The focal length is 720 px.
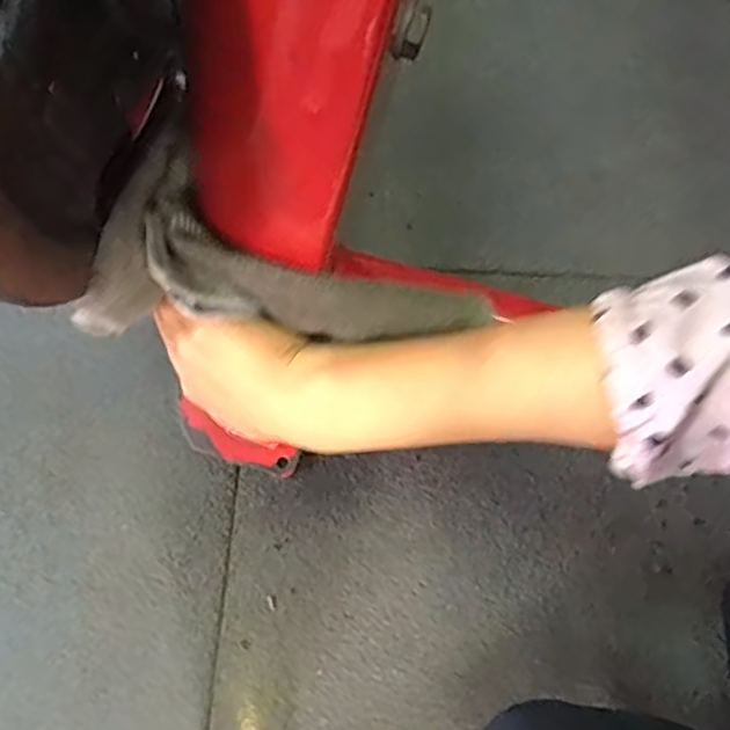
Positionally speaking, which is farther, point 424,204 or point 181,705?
point 424,204

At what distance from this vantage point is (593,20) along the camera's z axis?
81.6cm

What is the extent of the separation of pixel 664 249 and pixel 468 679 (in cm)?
45.8

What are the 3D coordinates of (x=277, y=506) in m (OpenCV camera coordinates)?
(-0.075, 0.122, 0.623)

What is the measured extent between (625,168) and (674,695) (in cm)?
50.7

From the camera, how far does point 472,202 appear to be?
74.7 cm

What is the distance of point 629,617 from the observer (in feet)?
1.941

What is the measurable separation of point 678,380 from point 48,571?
52.4cm

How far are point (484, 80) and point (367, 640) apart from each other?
0.574 m

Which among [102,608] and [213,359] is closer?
[213,359]

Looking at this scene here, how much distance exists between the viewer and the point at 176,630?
0.586 meters

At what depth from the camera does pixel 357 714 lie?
1.843 ft

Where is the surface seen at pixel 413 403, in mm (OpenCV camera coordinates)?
(24, 19, 355)

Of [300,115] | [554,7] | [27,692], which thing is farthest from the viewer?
[554,7]

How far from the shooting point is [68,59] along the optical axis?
0.885 feet

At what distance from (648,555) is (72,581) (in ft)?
1.571

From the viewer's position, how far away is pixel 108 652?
0.578 metres

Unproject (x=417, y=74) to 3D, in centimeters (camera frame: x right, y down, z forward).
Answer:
(5.6, -30.7, 76.6)

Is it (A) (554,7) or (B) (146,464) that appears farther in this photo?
(A) (554,7)

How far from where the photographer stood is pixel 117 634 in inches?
22.93

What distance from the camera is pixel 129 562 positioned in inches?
23.76

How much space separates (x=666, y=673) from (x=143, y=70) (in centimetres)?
56.3

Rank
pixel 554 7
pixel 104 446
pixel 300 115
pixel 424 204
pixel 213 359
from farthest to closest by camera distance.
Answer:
pixel 554 7
pixel 424 204
pixel 104 446
pixel 213 359
pixel 300 115
